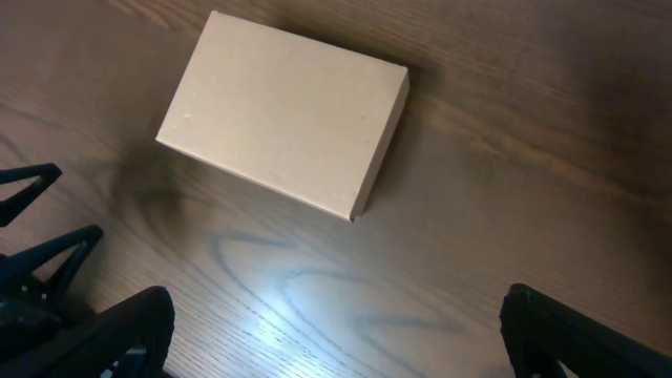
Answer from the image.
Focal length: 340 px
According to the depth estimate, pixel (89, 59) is 469 millimeters from the camera.
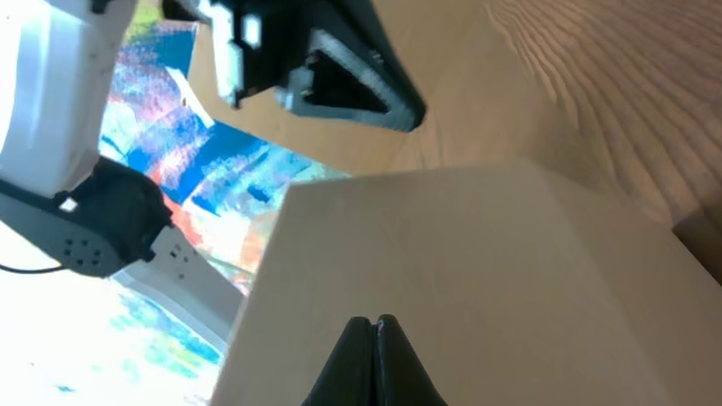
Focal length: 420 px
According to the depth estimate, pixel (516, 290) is 162 millimeters from the camera.
